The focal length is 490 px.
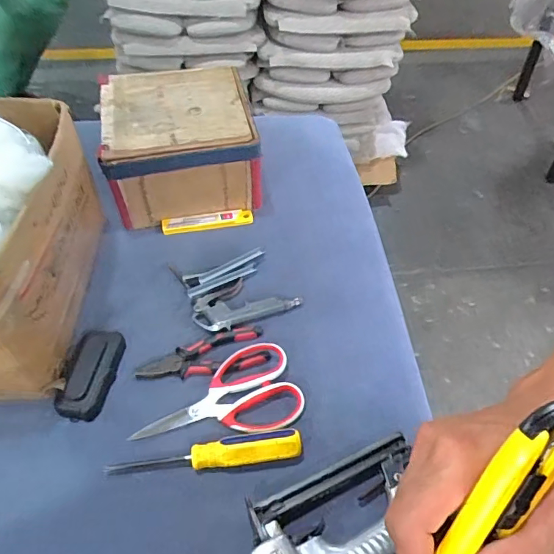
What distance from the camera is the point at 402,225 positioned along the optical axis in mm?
1799

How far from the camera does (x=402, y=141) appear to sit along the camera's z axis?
2039 mm

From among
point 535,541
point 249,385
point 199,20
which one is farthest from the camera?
point 199,20

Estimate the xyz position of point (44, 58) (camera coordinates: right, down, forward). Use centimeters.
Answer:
(-113.5, -107.0, 239.0)

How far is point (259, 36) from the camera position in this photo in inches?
57.32

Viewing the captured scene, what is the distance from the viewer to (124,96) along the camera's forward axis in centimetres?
73.0

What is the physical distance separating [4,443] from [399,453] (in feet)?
1.35

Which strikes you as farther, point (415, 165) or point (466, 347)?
point (415, 165)

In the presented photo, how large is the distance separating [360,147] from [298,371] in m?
1.38

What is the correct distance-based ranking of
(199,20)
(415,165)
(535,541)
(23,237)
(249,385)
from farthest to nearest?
(415,165)
(199,20)
(249,385)
(23,237)
(535,541)

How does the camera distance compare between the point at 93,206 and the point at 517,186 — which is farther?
the point at 517,186

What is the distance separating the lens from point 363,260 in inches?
28.11

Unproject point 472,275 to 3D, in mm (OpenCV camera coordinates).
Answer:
(665, -5, 1662)

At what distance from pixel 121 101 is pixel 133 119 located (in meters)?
0.05

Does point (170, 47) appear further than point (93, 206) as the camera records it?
Yes

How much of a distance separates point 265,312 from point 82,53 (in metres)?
2.38

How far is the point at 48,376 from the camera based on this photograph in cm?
54.0

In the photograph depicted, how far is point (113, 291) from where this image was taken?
2.122 ft

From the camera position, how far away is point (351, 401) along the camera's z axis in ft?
1.85

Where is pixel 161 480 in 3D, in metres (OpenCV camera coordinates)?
(-0.118, 0.208, 0.500)

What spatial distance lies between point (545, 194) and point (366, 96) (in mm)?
898

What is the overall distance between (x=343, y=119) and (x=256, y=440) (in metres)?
1.38

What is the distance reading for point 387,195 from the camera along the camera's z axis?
1864mm
